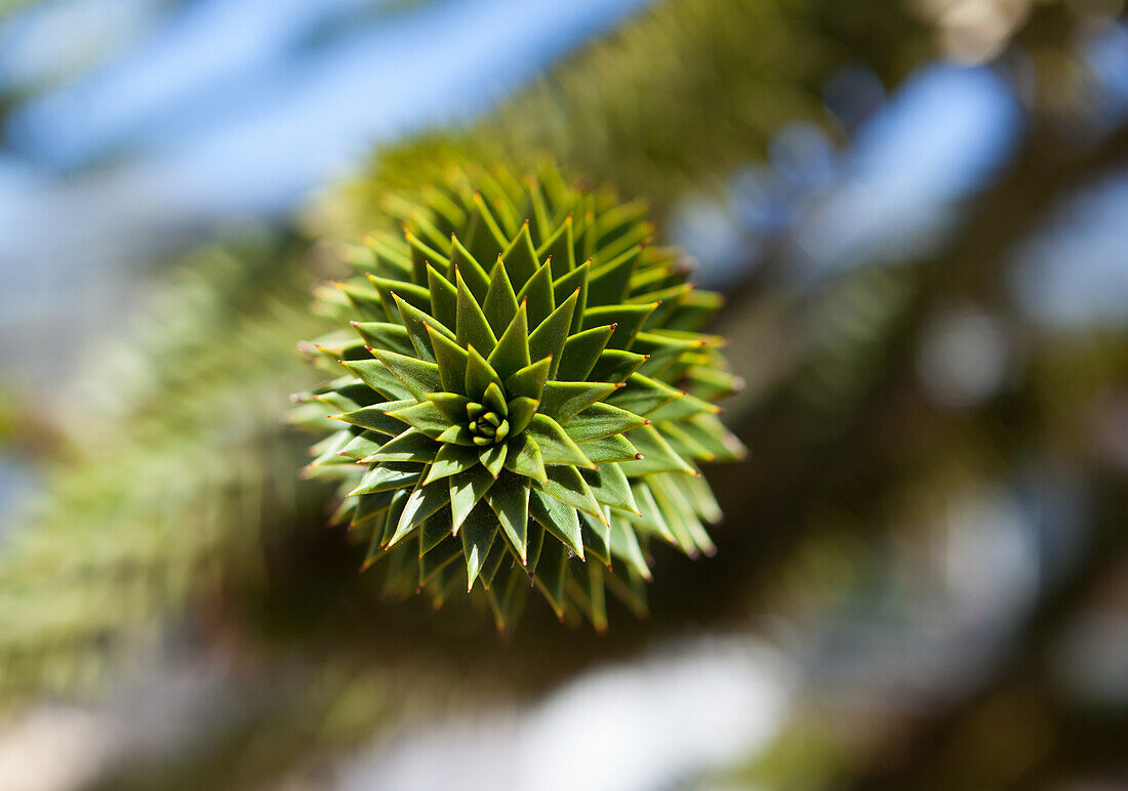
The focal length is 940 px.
Input: Please determine how far apart the light green leaf @ (554, 330) and the rosette of leaves @ (519, 393) are.
Output: The light green leaf @ (554, 330) and the rosette of leaves @ (519, 393) are 1.3 cm apart.
Input: What's the depth to the triangular scale leaf @ (477, 541)?
Output: In camera coordinates, the triangular scale leaf @ (477, 541) has a depth of 15.8 cm.
Input: Between pixel (381, 417) and the triangular scale leaf @ (477, 541), how far is it?
Output: The distance separating the triangular scale leaf @ (477, 541) and pixel (381, 417) is roughly 2.8 cm.
Input: Pixel (471, 383) is how far from pixel (439, 372)?
Output: The distance from pixel (439, 372) to pixel (471, 383) is 0.6 cm.
Input: Tell me how far into the scene the light green leaf @ (554, 330) sits, measured from the camera.
Output: The light green leaf @ (554, 330) appears at a camera distance of 16.6 cm.
Input: Is the separation between the rosette of leaves and the camera under 20 cm? True or false?
Output: True
